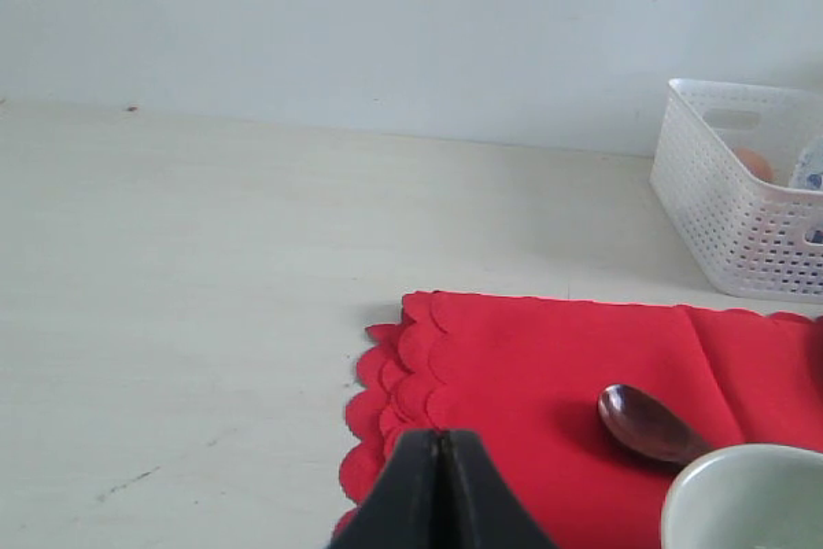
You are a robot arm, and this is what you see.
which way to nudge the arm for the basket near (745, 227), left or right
Right
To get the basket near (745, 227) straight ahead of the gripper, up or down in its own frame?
Down
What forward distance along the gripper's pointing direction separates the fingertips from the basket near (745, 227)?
34.5 centimetres
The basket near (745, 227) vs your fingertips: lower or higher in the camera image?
Higher
